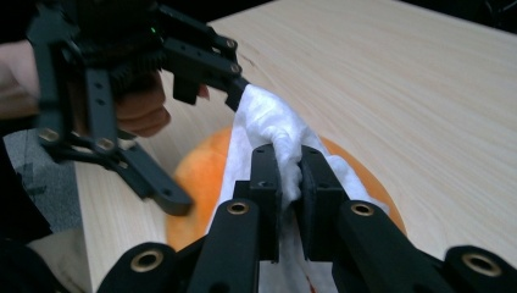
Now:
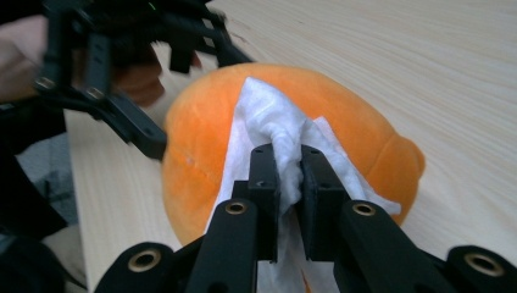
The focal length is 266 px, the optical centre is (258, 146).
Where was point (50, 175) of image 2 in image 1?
[23, 167]
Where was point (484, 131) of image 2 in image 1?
[470, 181]
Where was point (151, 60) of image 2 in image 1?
moved
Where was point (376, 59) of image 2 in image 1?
[377, 100]
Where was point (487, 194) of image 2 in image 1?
[471, 240]
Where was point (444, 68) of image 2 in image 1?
[437, 117]
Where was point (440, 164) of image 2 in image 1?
[432, 208]
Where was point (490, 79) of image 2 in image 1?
[476, 133]
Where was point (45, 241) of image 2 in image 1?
[32, 245]
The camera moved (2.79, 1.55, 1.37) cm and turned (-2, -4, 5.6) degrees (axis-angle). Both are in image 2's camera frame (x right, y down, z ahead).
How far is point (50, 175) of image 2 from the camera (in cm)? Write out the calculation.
Same point in image 1: (23, 167)
Lens distortion: small
Corrected for the turn = (23, 167) rotated by (2, 4, -5.6) degrees = (57, 177)
Parallax in x = 57 − 50 = 7 px, too small to triangulate
Depth by eye ≈ 132.6 cm
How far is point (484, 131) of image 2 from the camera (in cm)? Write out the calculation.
Same point in image 1: (470, 181)
Lens distortion: small
Corrected for the turn = (470, 181) rotated by (2, 4, -5.6) degrees = (504, 150)
Parallax in x = 504 − 484 = 20 px
Pixels from centre = 504 − 258 = 246 px
Depth = (focal length × move right − pixels from centre × move ahead) / parallax = (266 × 2.79 − 246 × 1.37) / 20 = (742.14 − 337.02) / 20 = 405.12 / 20 = 20.3 cm
